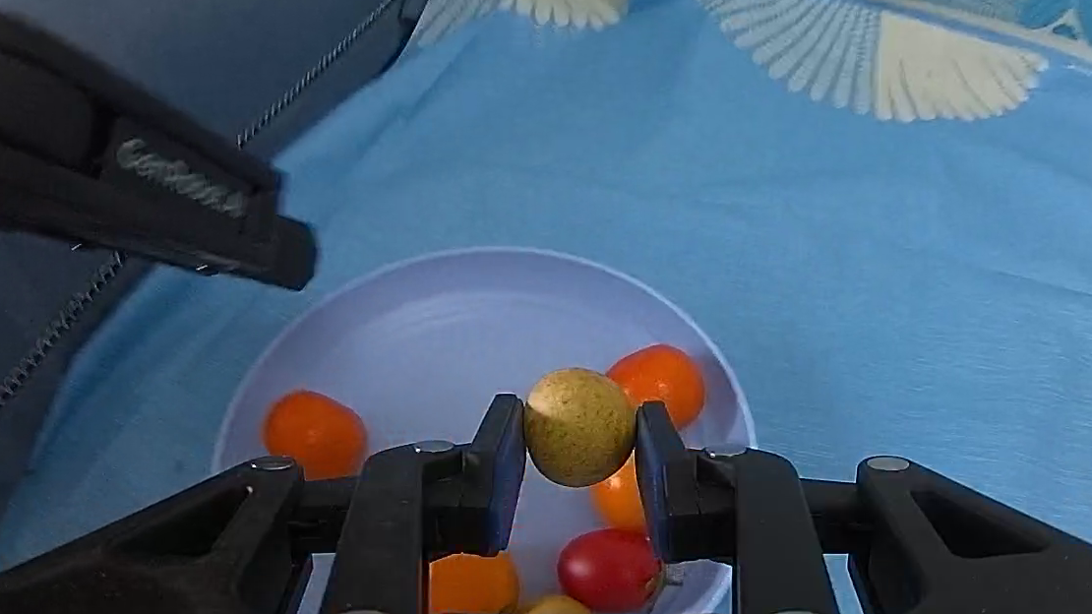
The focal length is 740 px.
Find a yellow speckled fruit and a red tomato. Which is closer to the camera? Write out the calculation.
Yellow speckled fruit: pixel (576, 411), depth ≈ 12.7 cm
Red tomato: pixel (608, 572), depth ≈ 21.0 cm
Compare the depths: 12.7 < 21.0
Closer to the camera: yellow speckled fruit
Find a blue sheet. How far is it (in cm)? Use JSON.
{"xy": [1007, 300], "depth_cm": 30.2}
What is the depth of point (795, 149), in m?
0.384
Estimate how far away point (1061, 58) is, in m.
0.425
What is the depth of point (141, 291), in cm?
31.0
